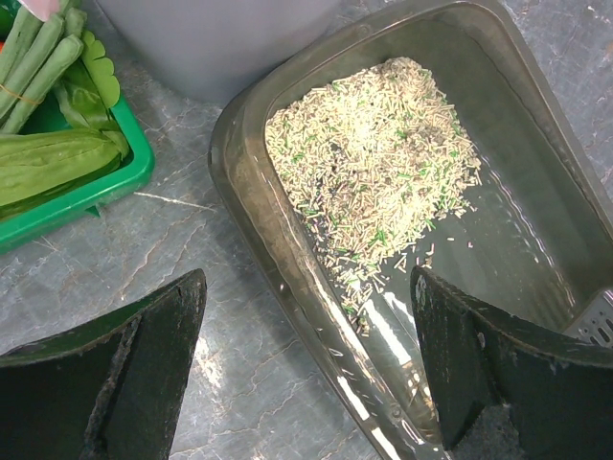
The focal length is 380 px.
range to point (419, 83)	35.8 cm.
point (56, 93) observed depth	29.3 cm.
point (246, 139) vs point (122, 29) closest	Point (246, 139).
viewer distance to point (279, 321)	31.7 cm.
